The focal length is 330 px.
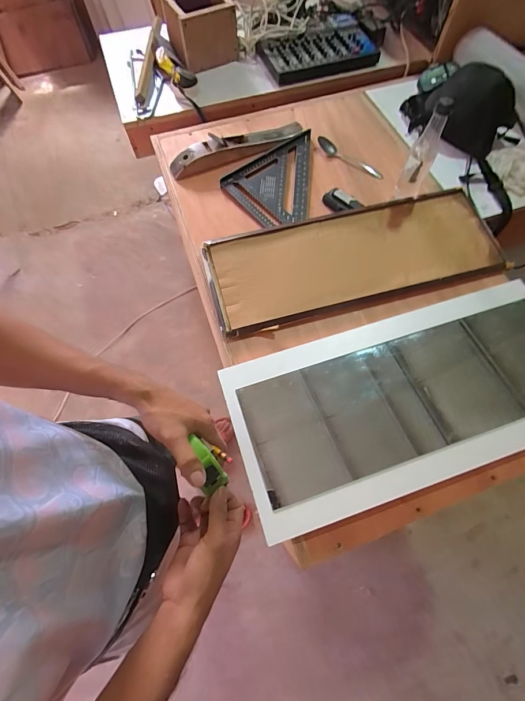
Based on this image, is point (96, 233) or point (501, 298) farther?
point (96, 233)

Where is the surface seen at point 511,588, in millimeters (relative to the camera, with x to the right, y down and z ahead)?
(859, 819, 1127)

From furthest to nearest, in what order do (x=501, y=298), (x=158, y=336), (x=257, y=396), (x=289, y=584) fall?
(x=158, y=336) → (x=289, y=584) → (x=501, y=298) → (x=257, y=396)

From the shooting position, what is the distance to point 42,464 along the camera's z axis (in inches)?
10.90

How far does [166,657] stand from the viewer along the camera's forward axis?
313 millimetres

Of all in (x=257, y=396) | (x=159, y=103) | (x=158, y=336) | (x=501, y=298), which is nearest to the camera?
(x=257, y=396)

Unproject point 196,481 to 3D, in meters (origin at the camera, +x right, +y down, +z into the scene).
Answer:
(-0.073, 0.145, 0.362)

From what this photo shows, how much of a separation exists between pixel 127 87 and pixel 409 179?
3.145ft

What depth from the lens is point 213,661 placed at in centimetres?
106.9

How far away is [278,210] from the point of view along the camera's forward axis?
0.775m

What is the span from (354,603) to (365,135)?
1.443 m

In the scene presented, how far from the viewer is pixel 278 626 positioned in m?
1.108

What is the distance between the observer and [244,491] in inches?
48.72

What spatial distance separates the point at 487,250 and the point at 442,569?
3.496 feet

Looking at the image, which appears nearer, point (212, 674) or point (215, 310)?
point (215, 310)

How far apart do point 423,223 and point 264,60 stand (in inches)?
30.23

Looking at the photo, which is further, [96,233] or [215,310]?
[96,233]

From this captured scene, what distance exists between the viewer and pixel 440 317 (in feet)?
2.068

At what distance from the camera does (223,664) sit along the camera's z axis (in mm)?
1066

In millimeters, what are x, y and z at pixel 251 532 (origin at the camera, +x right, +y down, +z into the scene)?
(-42, 677, 1218)

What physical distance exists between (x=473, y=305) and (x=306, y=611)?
44.15 inches

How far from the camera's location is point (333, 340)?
614 mm

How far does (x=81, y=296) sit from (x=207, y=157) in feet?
3.771
